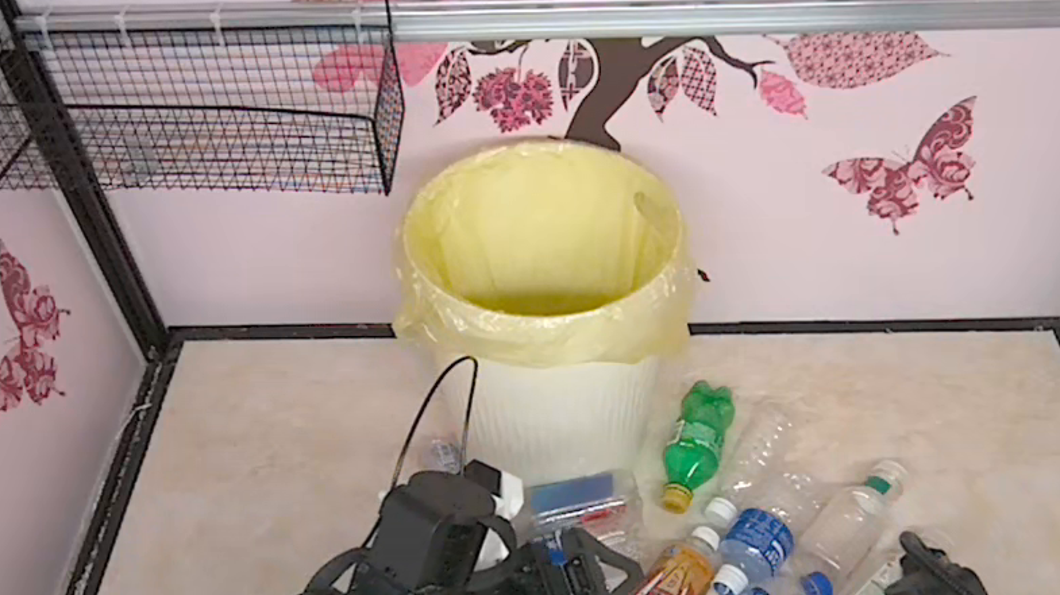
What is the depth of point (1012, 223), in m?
1.19
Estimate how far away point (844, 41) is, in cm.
100.4
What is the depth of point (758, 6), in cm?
95.1
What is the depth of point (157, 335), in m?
1.23
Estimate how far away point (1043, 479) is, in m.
1.09
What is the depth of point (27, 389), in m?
1.00
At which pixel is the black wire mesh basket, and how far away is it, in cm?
(6, 159), 90.0 cm
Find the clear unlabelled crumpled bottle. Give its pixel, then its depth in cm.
(762, 459), 104.7 cm
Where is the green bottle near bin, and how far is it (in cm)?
(704, 414), 109.3 cm
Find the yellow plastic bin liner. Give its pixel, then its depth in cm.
(520, 254), 107.9 cm
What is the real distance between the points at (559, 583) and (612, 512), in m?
0.34
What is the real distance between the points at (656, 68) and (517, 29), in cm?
15.7
